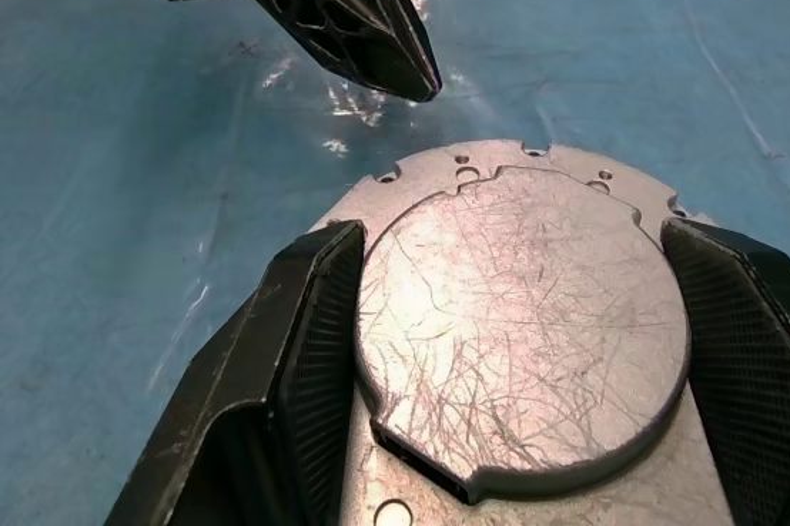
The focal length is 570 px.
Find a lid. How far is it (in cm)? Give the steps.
Position in the image: (521, 318)
Edges: (361, 373), (677, 288)
Apparent span = √((677 - 361)² + (373 - 288)²) = 327 px
Actual span ≈ 4.9 cm
Depth = focal length × actual span / apparent span = 570 × 4.9 / 327 = 8.5 cm
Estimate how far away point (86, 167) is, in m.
0.16
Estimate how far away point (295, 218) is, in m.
0.15
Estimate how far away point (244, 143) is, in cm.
16.8
